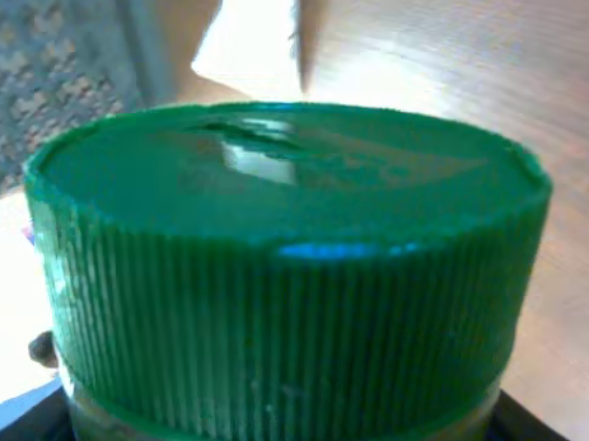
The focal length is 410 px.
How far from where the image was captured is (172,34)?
0.405 meters

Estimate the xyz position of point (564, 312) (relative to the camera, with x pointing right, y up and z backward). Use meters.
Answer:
(0.112, -0.038, -0.175)

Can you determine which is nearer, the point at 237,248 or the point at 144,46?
the point at 237,248

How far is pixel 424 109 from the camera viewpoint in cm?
19.0

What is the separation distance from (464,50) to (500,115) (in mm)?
29

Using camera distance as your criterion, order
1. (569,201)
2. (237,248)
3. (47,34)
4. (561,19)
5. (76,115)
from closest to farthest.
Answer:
(237,248), (561,19), (569,201), (47,34), (76,115)

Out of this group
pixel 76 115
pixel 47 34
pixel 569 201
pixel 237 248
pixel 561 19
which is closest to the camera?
pixel 237 248

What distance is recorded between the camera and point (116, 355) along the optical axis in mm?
59

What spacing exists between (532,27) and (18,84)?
431 millimetres

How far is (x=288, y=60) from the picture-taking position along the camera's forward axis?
249mm

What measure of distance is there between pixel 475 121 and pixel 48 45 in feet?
1.317

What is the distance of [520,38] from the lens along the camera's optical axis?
0.143 meters

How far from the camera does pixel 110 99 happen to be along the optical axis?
456 mm

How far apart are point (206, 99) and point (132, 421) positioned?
378mm

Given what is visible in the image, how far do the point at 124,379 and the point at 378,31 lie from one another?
0.184m

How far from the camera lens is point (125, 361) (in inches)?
2.30

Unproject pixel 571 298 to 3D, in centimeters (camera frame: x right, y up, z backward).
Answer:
(11.1, -3.1, -17.0)

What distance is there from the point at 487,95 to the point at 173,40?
13.47 inches

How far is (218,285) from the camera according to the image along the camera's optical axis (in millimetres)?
52

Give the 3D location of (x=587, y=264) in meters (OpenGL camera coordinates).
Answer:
(0.109, -0.017, -0.159)

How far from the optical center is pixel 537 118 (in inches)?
5.92

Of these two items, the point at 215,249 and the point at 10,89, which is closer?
the point at 215,249

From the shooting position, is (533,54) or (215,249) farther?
(533,54)
